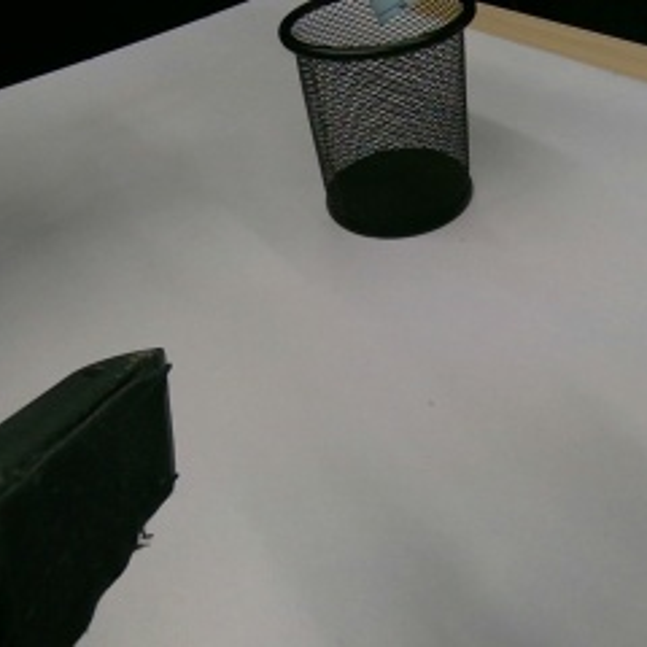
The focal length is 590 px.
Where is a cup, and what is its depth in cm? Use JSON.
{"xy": [392, 122], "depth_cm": 26.6}
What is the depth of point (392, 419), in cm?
23.0
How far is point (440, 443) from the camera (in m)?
0.220
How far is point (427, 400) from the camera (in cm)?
23.4
